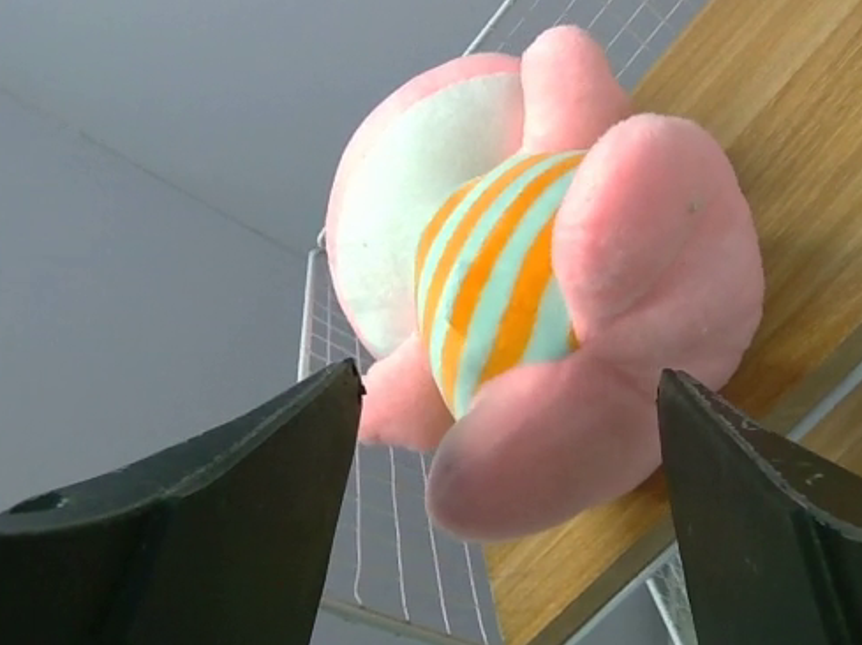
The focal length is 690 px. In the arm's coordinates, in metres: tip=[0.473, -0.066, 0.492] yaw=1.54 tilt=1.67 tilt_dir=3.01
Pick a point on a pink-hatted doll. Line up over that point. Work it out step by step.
Pink-hatted doll: pixel (540, 244)
Spot straight below the gripper: (516, 388)
Error right in the image: about 0.017 m
Error up in the image: about 0.026 m
Image right, in the arm's axes = (cos(yaw), sin(yaw)) = (cos(1.54), sin(1.54)) = (0.031, 1.000)
Image up, in the arm's axes = (-sin(yaw), cos(yaw)) = (-1.000, 0.031)
Move = error right * image right + error up * image up = 0.017 * (0.031, 1.000) + 0.026 * (-1.000, 0.031) = (-0.025, 0.018) m
Goal = tip + move = (0.473, -0.066) + (-0.025, 0.018) = (0.448, -0.048) m
Length of the move = sqrt((-0.025)^2 + 0.018^2) = 0.031 m
Lined up before moving (within 0.02 m)? 0.031 >= 0.02, so no
